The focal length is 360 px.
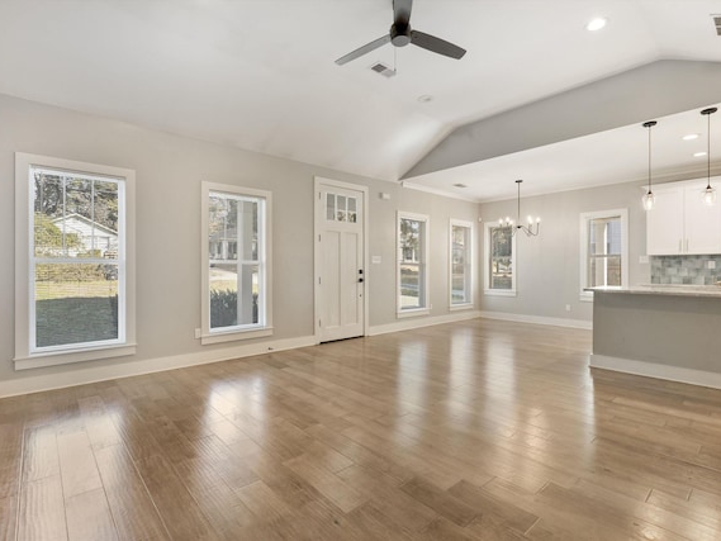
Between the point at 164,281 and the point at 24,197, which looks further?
the point at 164,281

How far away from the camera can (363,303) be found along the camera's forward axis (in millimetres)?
6546

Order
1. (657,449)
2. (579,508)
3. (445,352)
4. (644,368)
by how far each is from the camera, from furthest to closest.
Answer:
(445,352) → (644,368) → (657,449) → (579,508)

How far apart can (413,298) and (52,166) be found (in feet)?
19.9

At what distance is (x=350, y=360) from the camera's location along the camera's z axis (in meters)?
4.82

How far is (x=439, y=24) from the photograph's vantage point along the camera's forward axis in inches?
131

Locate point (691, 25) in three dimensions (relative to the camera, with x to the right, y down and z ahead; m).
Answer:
(2.88, -2.13, 3.26)

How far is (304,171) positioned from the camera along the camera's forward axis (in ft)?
18.7

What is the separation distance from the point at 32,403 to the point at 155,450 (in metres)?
1.80

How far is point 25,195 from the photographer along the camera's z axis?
3.45 meters

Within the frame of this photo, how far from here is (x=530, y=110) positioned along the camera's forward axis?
499 cm

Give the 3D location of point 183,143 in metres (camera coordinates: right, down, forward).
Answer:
(-2.21, -1.57, 4.47)

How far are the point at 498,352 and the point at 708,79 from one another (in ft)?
12.3

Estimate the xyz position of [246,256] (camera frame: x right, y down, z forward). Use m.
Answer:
(-1.64, -0.20, 5.17)

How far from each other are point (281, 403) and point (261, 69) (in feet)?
11.2

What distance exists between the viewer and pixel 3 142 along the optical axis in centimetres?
337

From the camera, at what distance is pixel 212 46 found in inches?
135

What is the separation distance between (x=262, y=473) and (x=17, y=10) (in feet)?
12.8

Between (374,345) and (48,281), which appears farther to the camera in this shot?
(374,345)

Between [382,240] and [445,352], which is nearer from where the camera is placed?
[445,352]

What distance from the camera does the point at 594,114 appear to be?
4.47 m

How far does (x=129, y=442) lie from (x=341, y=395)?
1.72m

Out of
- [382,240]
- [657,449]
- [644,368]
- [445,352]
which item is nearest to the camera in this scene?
[657,449]
